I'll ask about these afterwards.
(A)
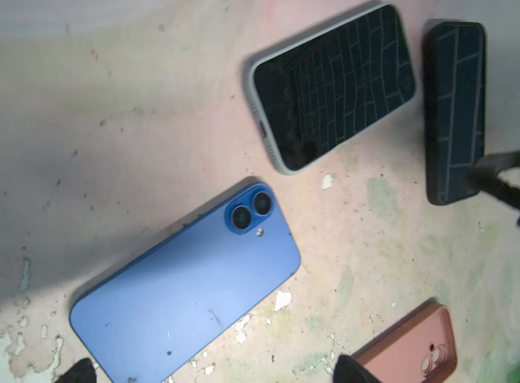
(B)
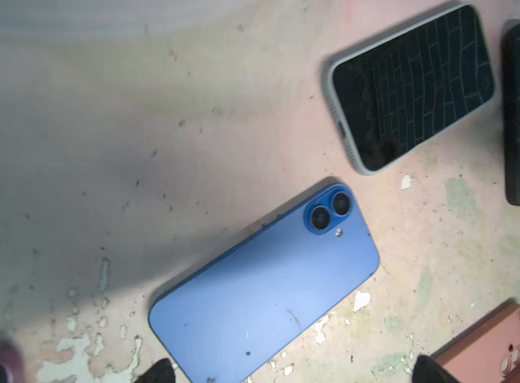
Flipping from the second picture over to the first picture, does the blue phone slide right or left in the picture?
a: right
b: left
b
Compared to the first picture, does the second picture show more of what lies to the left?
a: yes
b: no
a
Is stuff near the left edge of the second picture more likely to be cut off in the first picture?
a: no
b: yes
b
